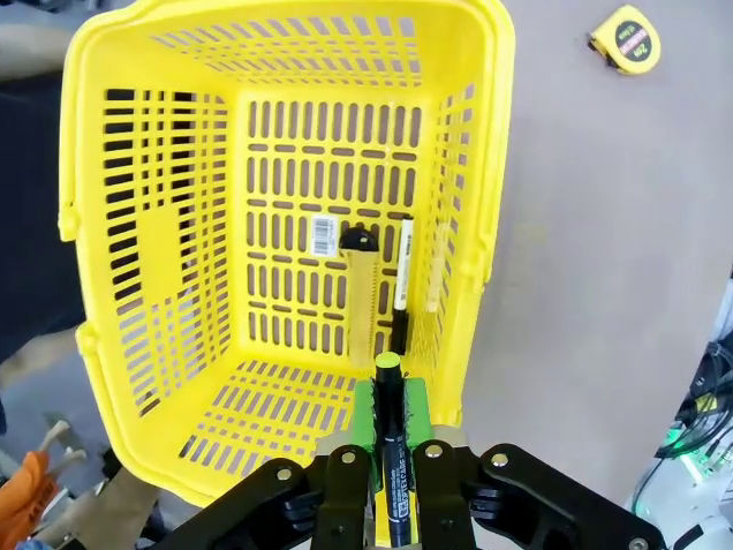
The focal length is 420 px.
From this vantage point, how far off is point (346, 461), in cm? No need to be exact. 10 cm.
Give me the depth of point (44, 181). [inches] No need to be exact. 13 in.
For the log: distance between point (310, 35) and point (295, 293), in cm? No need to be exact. 26 cm.
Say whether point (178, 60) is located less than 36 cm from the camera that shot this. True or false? True.
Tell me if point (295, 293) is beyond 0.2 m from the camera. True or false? True.
